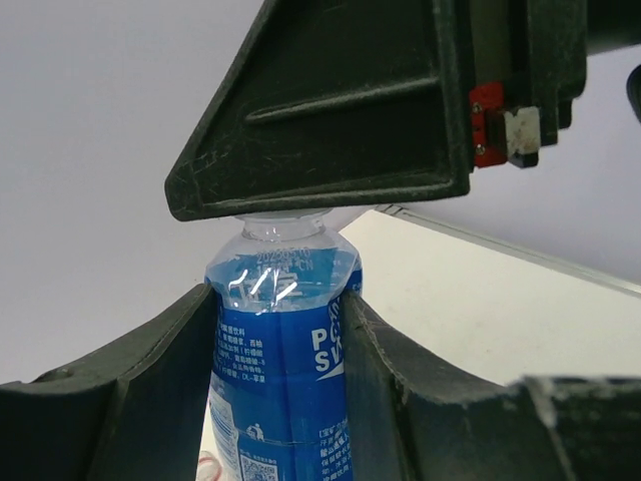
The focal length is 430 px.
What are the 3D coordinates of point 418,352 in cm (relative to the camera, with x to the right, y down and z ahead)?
(2.0, 2.3, 9.1)

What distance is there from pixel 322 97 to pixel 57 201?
0.58 m

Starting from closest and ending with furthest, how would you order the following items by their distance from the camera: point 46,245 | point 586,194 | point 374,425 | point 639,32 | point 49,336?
point 374,425 < point 639,32 < point 46,245 < point 49,336 < point 586,194

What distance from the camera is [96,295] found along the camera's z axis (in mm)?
643

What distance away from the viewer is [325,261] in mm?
131

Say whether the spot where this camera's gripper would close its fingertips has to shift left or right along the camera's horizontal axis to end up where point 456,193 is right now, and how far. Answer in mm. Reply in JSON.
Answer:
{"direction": "right", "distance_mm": 44}

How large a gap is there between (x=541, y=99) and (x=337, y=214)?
89.0cm

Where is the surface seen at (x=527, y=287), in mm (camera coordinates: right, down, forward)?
(347, 79, 750)

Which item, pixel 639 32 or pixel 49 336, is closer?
pixel 639 32

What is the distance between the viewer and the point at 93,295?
0.64 m

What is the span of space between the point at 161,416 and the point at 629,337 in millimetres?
733

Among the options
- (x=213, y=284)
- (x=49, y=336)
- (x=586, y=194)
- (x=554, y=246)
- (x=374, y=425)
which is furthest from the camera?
(x=554, y=246)

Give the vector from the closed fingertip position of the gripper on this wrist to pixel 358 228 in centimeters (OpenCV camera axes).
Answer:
(9.7, -4.4, 83.4)

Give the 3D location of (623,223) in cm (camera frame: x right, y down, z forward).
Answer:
(49.0, -2.7, 72.9)

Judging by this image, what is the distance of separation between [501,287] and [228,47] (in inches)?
23.54

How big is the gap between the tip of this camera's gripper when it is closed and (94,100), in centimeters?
54.0

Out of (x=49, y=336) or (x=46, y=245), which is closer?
(x=46, y=245)

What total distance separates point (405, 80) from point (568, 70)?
0.102ft

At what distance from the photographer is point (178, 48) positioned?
0.62 meters

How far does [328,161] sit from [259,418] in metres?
0.08

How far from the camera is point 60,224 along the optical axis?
57.5cm

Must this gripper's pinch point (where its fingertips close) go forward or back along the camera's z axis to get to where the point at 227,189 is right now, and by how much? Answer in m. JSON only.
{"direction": "back", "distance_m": 0.033}

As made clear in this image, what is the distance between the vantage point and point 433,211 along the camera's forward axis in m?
1.01

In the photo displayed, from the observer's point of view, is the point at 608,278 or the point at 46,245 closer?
the point at 46,245

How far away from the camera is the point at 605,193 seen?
0.73m

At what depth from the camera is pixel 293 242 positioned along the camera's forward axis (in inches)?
5.14

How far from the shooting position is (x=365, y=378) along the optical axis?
0.09m
